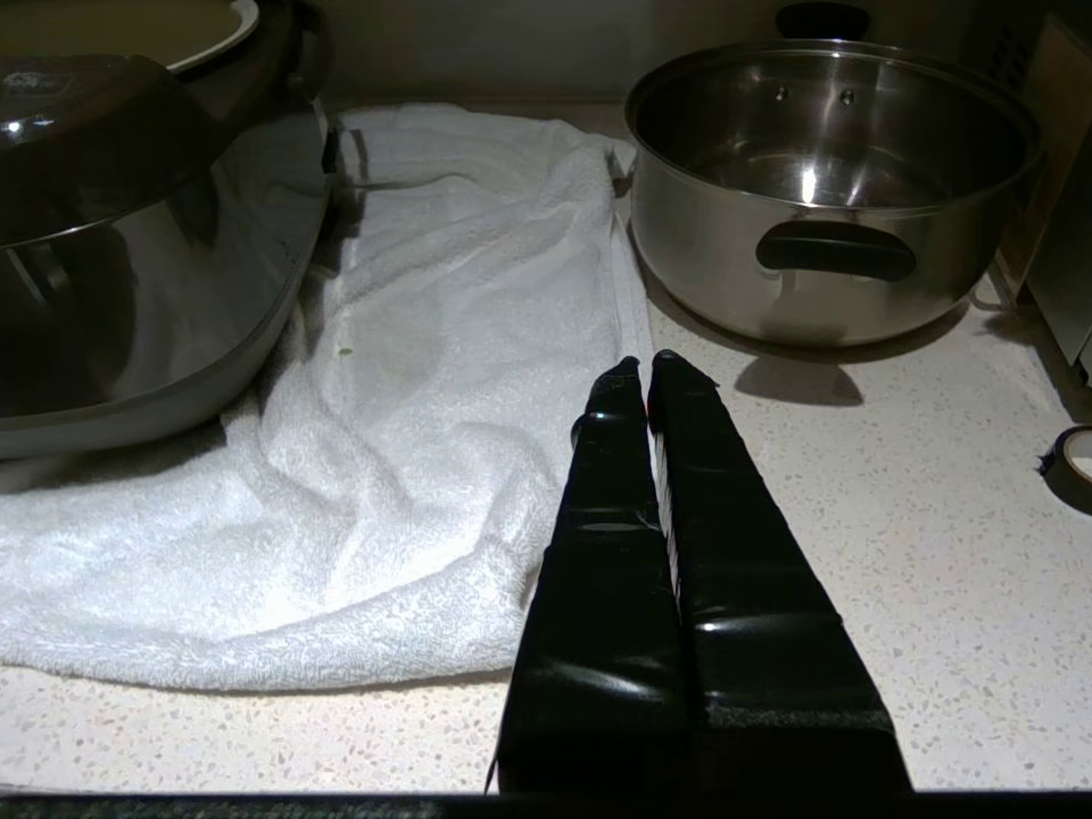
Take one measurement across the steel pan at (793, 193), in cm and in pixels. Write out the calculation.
Real size ≈ 21.8 cm
Edges: (633, 193), (1011, 193)
Apparent size = 1011 - 633 = 378 px
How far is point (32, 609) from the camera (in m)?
0.34
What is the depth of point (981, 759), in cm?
30.4
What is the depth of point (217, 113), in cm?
35.3
